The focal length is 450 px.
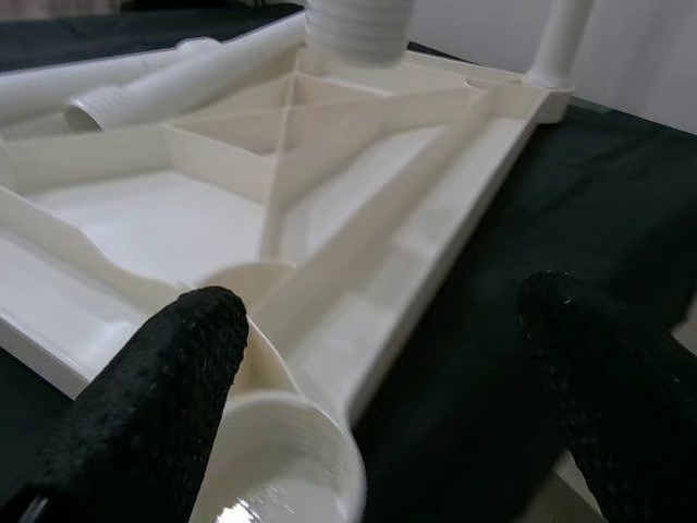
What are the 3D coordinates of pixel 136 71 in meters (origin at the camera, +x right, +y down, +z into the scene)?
(-0.168, -0.147, 0.339)

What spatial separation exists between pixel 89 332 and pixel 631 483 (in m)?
0.18

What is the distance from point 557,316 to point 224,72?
1.221 ft

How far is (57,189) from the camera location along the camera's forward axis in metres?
0.27

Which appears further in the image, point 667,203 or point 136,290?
point 667,203

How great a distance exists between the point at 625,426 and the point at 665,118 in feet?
1.79

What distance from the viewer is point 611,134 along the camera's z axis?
444 mm

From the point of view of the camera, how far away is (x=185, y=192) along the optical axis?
270 millimetres

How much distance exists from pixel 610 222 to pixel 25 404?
34.2 centimetres

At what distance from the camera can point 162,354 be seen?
68 millimetres

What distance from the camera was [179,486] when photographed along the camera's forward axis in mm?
67

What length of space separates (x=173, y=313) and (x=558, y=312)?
2.81 inches

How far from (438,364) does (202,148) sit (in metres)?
0.19

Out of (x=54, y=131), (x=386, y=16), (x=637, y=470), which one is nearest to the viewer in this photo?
(x=637, y=470)

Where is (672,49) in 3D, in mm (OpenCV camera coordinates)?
(332, -221, 462)

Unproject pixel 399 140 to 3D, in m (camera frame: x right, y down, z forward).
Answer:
(0.038, -0.102, 0.373)

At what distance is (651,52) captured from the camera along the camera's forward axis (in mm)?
474

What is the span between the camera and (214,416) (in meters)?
0.08

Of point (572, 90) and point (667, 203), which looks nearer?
point (667, 203)

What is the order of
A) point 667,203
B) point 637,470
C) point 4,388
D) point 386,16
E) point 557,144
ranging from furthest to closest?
1. point 557,144
2. point 667,203
3. point 386,16
4. point 4,388
5. point 637,470

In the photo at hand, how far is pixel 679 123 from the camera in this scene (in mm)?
475

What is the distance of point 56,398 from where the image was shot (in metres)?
0.16

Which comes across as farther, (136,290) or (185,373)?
(136,290)
